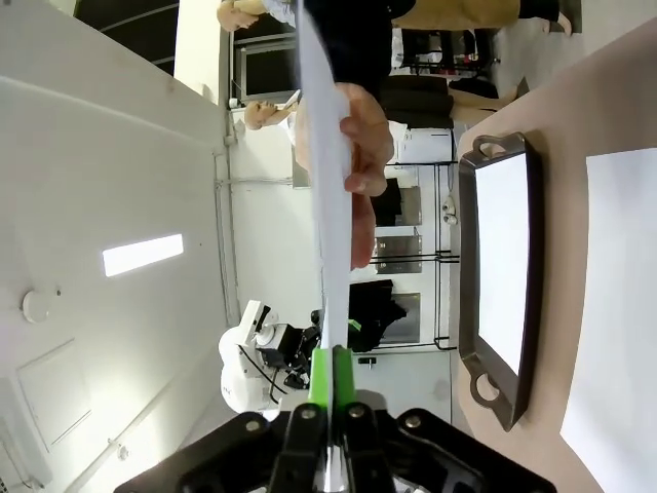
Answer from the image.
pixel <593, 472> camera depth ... 24 cm
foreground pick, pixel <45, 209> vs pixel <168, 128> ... pixel <45, 209>
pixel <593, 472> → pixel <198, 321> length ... 391 cm
